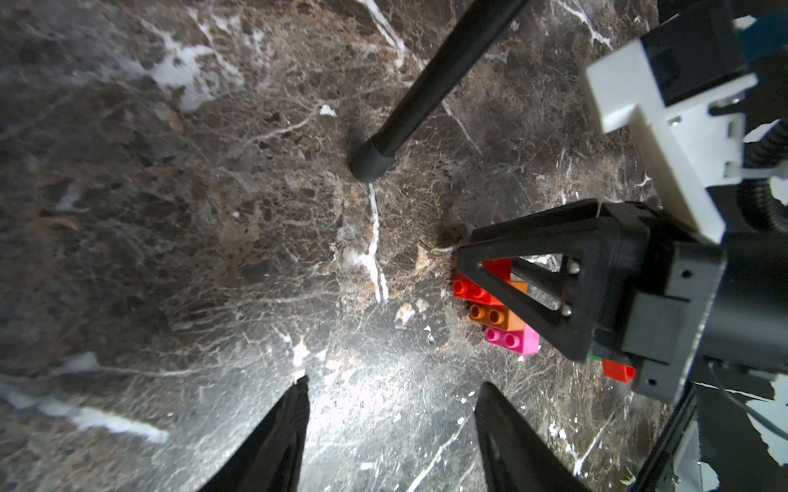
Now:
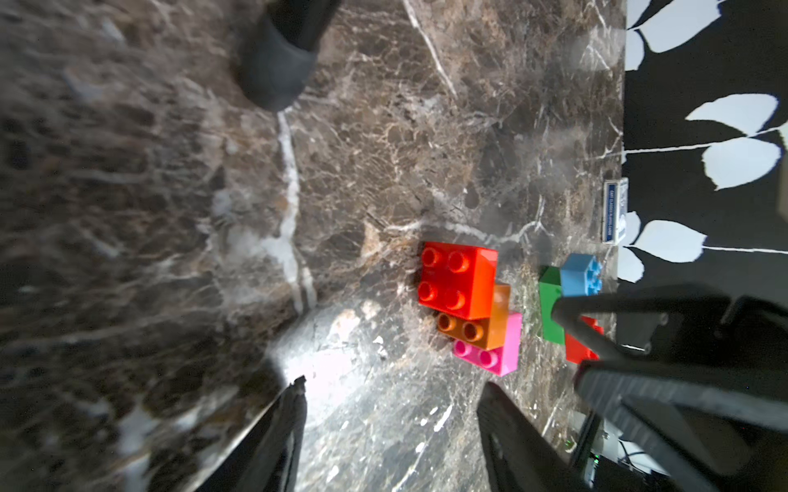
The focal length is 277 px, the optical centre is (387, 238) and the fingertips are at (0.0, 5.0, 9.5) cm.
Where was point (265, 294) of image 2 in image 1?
[360, 287]
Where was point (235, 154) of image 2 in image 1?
[347, 208]
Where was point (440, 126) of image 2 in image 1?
[470, 177]
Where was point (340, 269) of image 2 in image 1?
[402, 276]
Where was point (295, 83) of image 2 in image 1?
[381, 170]
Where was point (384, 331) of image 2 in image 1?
[431, 322]
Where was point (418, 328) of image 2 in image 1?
[457, 325]
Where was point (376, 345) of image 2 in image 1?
[426, 331]
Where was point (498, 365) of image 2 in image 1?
[520, 346]
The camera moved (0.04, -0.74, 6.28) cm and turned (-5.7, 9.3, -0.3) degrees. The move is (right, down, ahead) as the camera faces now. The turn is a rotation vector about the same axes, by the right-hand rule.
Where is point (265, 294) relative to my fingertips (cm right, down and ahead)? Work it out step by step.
Match in image 1: (360, 287)
Lens distortion: small
Corrected for the turn = (360, 287) rotated by (5.7, -9.3, 0.3) degrees = (314, 260)
Shift in x = 314 - 265 = 49 px
Pixels from centre = 314 - 387 = -73 px
Depth = (focal length * move right - pixels from centre * move ahead) / shift = (277 * 0.04 - (-73) * 6.28) / 49 = (11.08 - (-458.44)) / 49 = 469.52 / 49 = 9.6 cm
Right of the camera = (x - centre x) * depth / focal length = (265 - 387) * 9.6 / 277 = -4.2 cm
Down from the camera = (y - centre y) * depth / focal length = (294 - 238) * 9.6 / 277 = 1.9 cm
Offset = (right, down, depth) - fingertips = (-4.2, 1.9, 9.6) - (0.0, 5.0, 9.5) = (-4.2, -3.1, 0.1) cm
Would closing now pinch that exact spot? no
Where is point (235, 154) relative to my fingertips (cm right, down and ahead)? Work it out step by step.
Match in image 1: (347, 208)
Lens distortion: small
Corrected for the turn = (347, 208) rotated by (5.7, -9.3, 0.3) degrees = (299, 178)
Shift in x = 299 - 235 = 64 px
Pixels from centre = 299 - 387 = -88 px
Depth = (focal length * move right - pixels from centre * move ahead) / shift = (277 * 0.04 - (-88) * 6.28) / 64 = (11.08 - (-552.64)) / 64 = 563.72 / 64 = 8.8 cm
Right of the camera: about -4.8 cm
Down from the camera: about -2.5 cm
Offset = (right, down, depth) - fingertips = (-4.8, -2.5, 8.8) - (0.0, 5.0, 9.5) = (-4.8, -7.5, -0.7) cm
Would closing now pinch that exact spot? no
